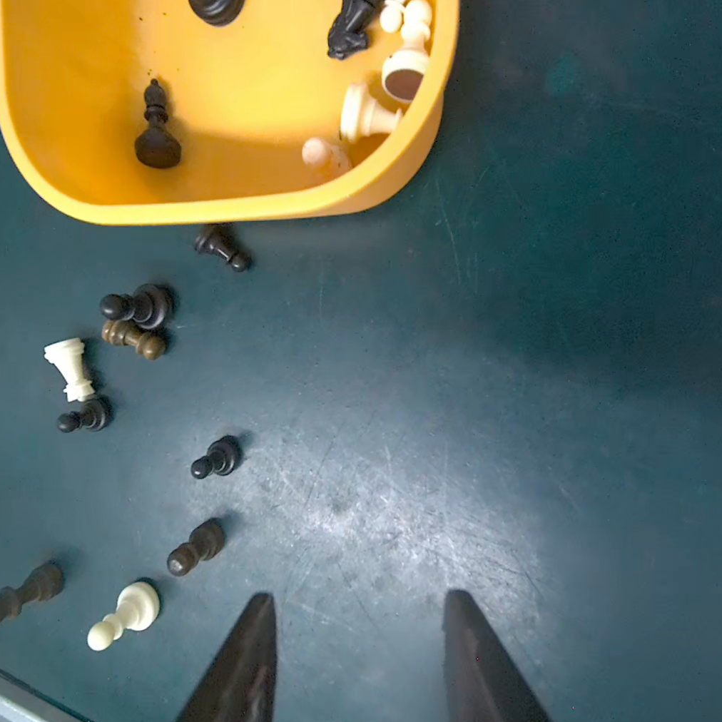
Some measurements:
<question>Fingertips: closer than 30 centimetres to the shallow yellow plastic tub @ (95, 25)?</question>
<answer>yep</answer>
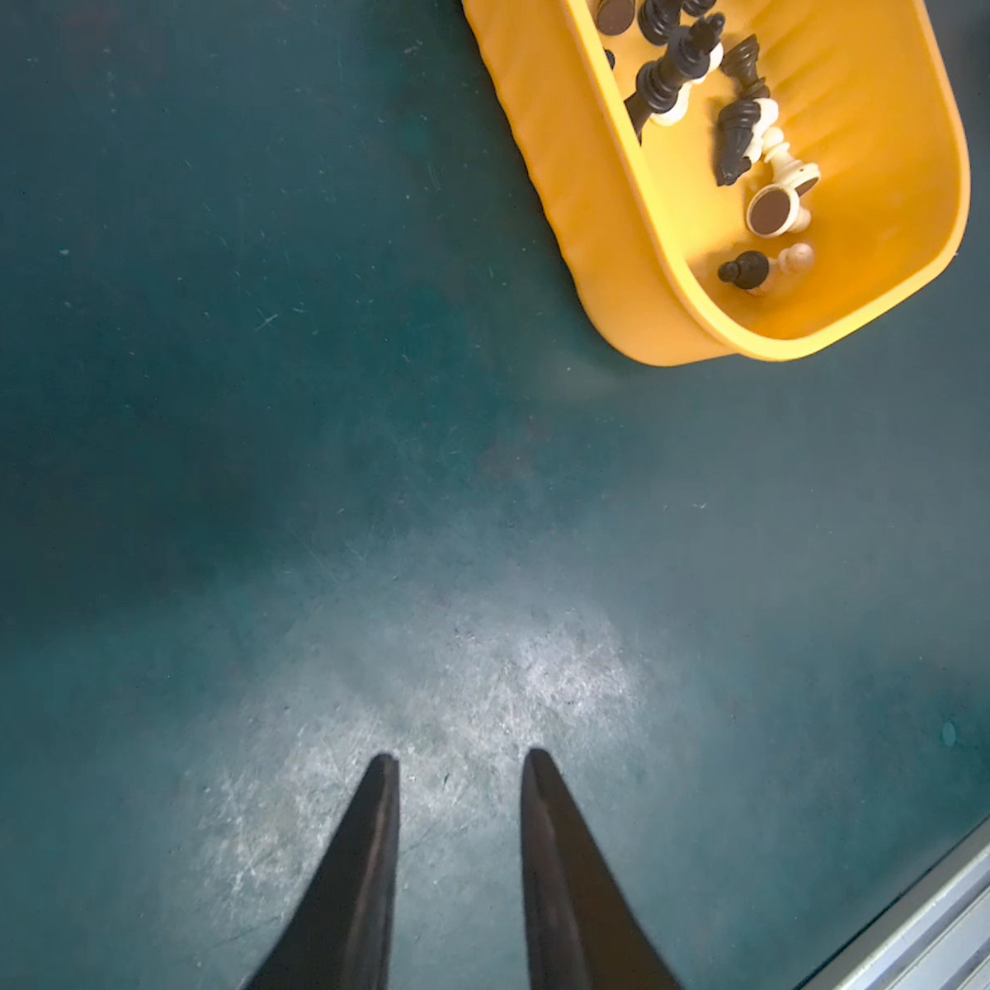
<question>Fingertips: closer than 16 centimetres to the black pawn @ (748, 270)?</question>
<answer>nope</answer>
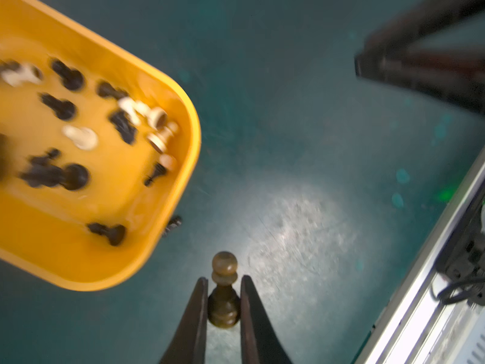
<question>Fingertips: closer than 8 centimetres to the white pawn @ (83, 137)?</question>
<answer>nope</answer>
